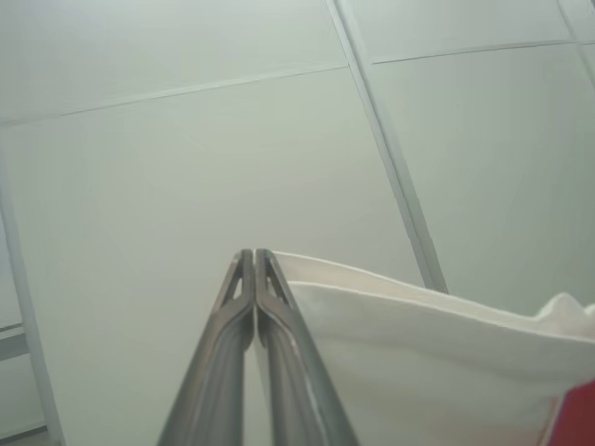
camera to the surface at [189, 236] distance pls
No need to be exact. 59cm
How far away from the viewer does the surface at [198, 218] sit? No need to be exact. 60cm
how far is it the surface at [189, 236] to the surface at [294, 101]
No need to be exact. 38cm
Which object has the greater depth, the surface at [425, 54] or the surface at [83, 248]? the surface at [425, 54]
